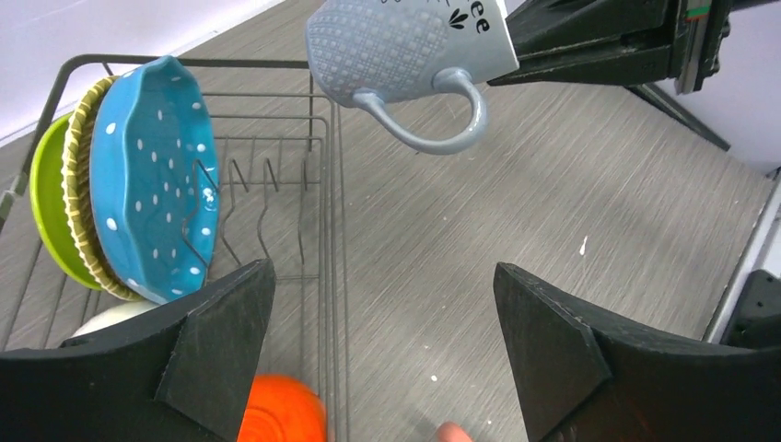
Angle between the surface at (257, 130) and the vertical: 87 deg
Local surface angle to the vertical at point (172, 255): 3 deg
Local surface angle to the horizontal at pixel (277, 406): 43 deg
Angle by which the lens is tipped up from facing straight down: 28 deg
